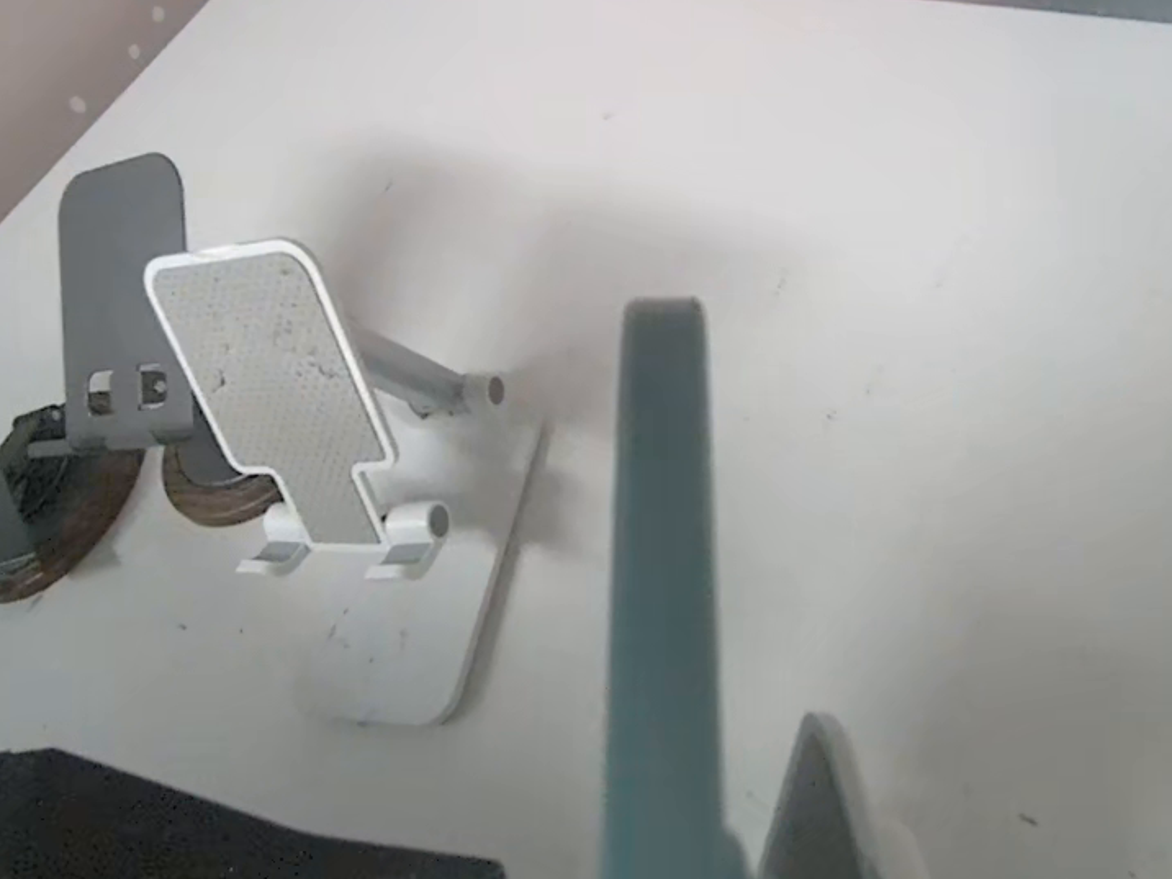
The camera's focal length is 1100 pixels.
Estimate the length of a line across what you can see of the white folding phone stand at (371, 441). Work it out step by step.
Physical size ≈ 13.8 cm
Endpoints: (309, 255), (458, 703)
Size in pixels = √((458 - 309)² + (703 - 255)²) = 472 px
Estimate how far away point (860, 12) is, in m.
0.45
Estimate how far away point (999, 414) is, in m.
0.32
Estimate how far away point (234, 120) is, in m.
0.61
